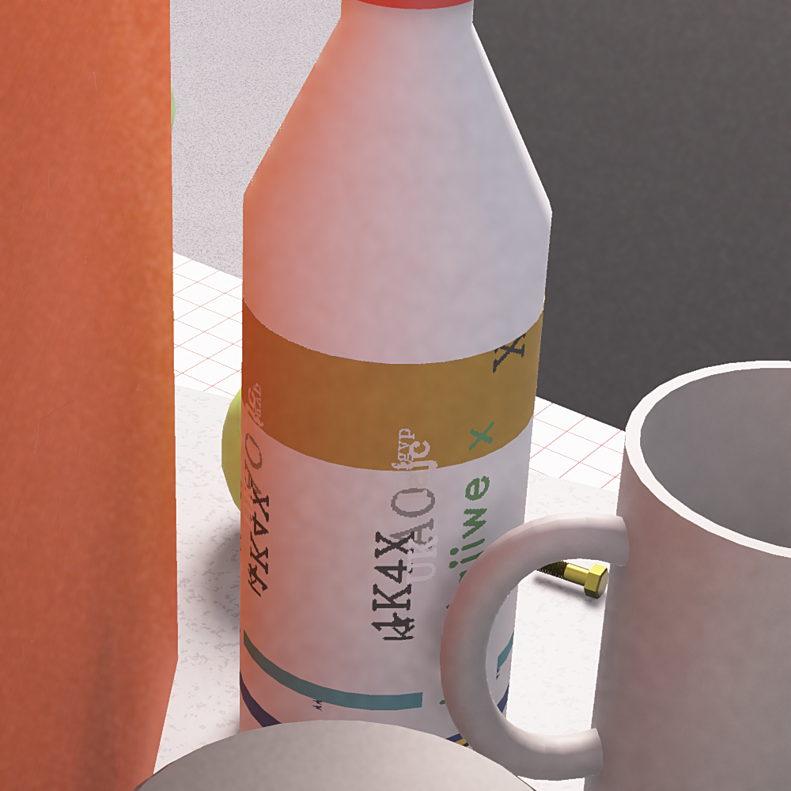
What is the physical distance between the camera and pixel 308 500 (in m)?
0.43

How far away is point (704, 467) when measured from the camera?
0.46 m

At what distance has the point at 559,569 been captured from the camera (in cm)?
54.8

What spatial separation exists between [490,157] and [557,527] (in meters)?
0.08

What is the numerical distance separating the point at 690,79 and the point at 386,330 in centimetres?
51.2

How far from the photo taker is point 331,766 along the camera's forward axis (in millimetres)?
319

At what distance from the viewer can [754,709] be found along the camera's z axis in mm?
409

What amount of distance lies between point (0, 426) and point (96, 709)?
11.7cm

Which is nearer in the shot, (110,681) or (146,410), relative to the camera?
(110,681)

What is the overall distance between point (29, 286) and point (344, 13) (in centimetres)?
12.6

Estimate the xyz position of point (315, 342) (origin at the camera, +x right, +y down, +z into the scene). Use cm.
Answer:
(-1.6, -1.1, 41.1)

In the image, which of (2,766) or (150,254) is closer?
(2,766)

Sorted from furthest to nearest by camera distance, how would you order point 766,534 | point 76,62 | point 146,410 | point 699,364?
1. point 699,364
2. point 766,534
3. point 146,410
4. point 76,62

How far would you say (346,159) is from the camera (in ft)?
1.31

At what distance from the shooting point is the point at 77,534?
1.153ft

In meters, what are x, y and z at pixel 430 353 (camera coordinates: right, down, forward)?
(0.007, -0.008, 0.409)

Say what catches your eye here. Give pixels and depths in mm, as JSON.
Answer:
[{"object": "bolt", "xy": [580, 576], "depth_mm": 545}]

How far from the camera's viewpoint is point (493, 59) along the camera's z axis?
945mm
